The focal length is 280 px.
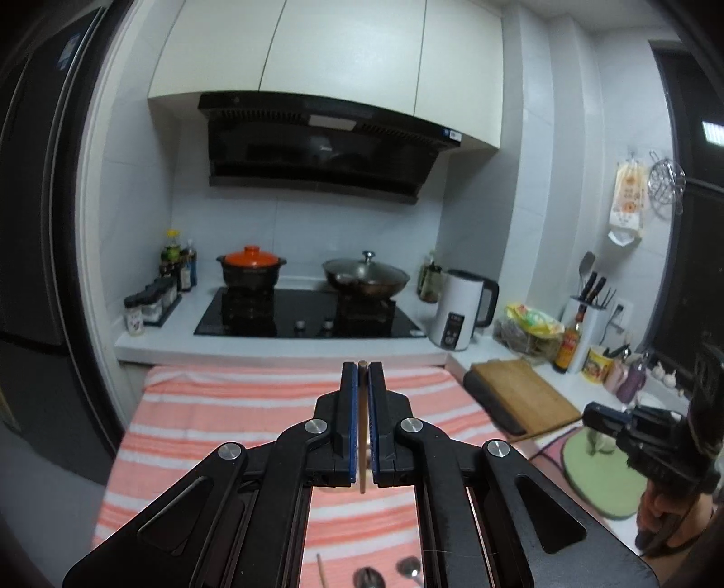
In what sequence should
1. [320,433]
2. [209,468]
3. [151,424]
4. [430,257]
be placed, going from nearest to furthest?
1. [209,468]
2. [320,433]
3. [151,424]
4. [430,257]

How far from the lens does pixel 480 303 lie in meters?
0.85

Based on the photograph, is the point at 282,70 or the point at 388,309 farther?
the point at 388,309

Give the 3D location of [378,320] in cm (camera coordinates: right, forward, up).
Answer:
(6.9, 101.4, -7.4)

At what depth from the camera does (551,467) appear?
0.40m

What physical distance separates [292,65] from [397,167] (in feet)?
1.89

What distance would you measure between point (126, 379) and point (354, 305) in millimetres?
832

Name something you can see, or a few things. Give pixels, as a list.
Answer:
- chopstick [362,434]

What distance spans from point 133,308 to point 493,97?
4.741ft

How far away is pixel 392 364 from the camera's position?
0.80 m

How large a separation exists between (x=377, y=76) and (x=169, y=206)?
37.41 inches

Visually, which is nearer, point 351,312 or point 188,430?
point 188,430

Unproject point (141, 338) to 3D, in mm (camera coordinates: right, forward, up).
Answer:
(-634, 628, -114)

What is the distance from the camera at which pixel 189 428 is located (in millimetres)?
464

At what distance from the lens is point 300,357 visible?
72.2 centimetres

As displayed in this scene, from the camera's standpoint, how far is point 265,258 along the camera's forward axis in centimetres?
90.1

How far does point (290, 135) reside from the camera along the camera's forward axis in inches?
33.52

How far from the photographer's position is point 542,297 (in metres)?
0.93
